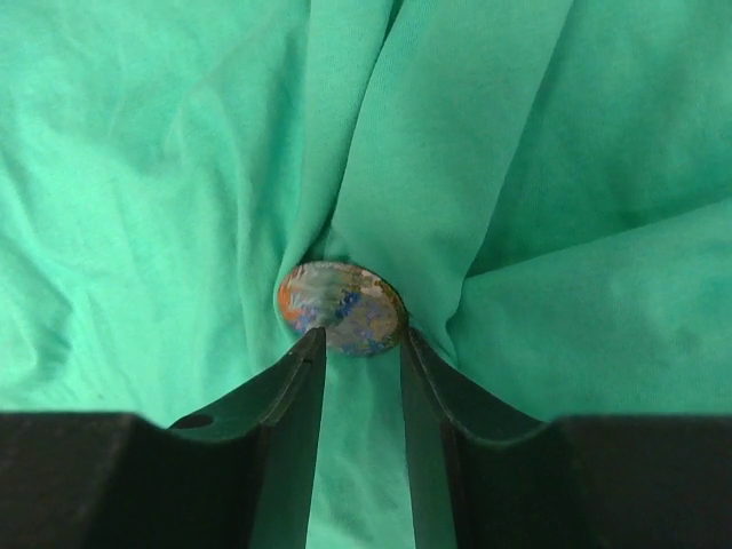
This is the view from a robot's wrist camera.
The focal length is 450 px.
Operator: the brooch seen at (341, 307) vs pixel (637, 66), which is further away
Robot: The brooch seen at (341, 307) is farther.
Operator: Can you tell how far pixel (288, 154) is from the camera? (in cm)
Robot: I'd estimate 14 cm.
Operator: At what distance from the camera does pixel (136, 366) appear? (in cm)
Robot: Around 20 cm.
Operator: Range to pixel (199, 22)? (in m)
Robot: I'd estimate 0.14 m.
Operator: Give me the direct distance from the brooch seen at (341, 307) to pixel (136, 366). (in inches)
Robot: Just about 5 in.
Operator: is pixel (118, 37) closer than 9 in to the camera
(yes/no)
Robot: Yes
